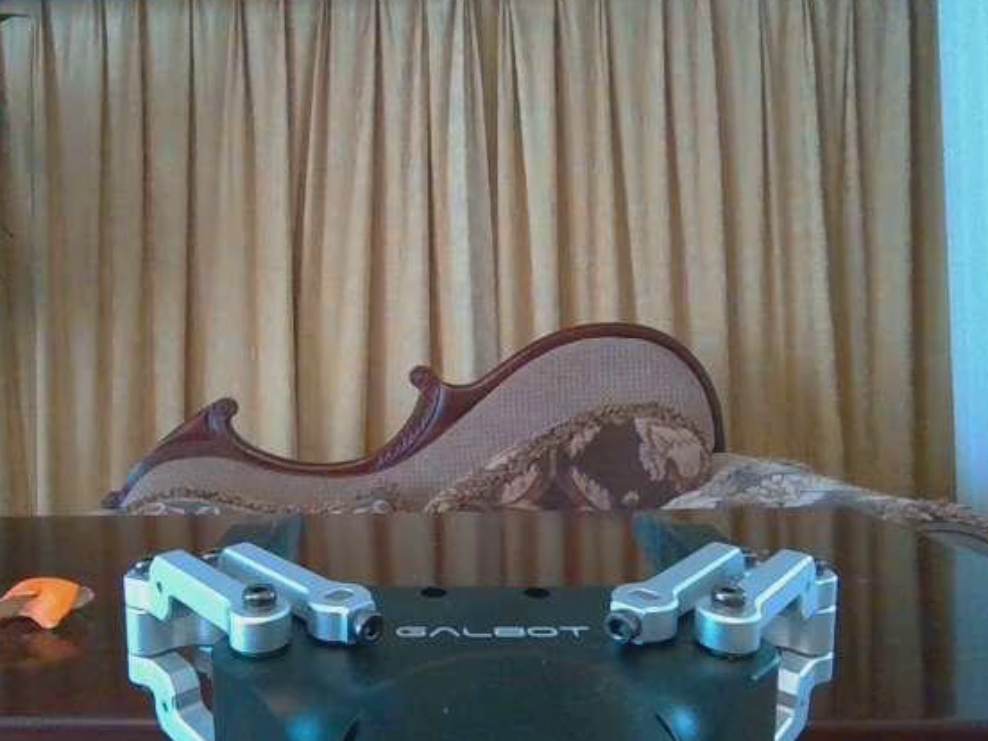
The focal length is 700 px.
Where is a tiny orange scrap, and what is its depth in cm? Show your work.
Location: (40, 602)
Endpoints: (41, 577), (41, 629)
Size in pixels = 629 - 577 = 52 px
Actual size ≈ 3.2 cm
Distance = focal length × actual size / size in pixels = 700 × 3.2 / 52 = 43.1 cm
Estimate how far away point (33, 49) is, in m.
2.548
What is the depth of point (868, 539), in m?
0.599
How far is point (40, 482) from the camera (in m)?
2.486
